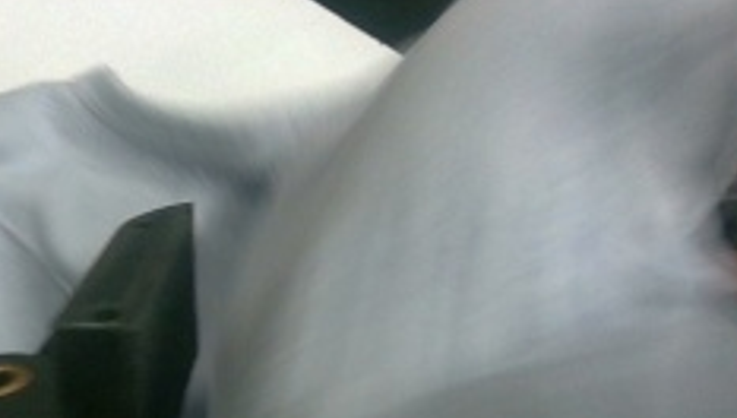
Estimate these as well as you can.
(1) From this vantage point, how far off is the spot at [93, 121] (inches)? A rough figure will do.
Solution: 12 in
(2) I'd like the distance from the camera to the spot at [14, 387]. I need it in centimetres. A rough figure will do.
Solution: 7 cm
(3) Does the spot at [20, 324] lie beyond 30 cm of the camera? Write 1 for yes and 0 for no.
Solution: 0
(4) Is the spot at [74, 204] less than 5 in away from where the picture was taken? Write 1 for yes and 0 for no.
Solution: 0
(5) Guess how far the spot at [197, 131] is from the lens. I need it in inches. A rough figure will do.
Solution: 13 in
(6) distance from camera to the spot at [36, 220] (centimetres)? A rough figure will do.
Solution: 26 cm
